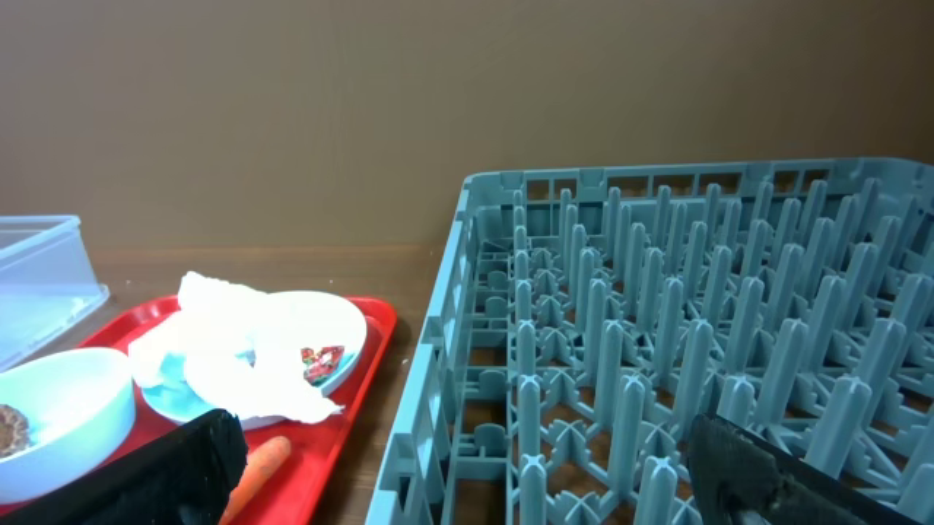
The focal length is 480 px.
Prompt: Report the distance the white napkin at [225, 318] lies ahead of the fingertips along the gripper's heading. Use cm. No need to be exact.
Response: 27

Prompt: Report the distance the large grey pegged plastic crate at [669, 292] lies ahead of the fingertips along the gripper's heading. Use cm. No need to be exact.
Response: 22

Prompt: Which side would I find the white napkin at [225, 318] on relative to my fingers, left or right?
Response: left

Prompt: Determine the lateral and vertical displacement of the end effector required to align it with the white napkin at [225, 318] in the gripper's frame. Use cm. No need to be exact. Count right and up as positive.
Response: [-20, -14]

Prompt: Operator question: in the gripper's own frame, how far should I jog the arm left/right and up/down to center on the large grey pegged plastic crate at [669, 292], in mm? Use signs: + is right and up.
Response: [144, -87]

